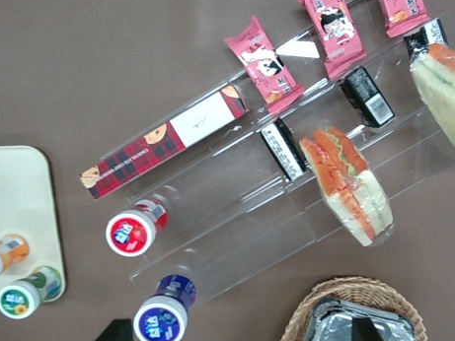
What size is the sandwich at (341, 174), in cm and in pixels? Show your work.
Real span ≈ 14.5 cm
Endpoints: (315, 131), (378, 235)
Span in pixels = sqrt((378 - 315)^2 + (235 - 131)^2) = 122 px
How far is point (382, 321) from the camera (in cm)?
56.8
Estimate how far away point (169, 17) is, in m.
0.564
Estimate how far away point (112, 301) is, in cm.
65.4
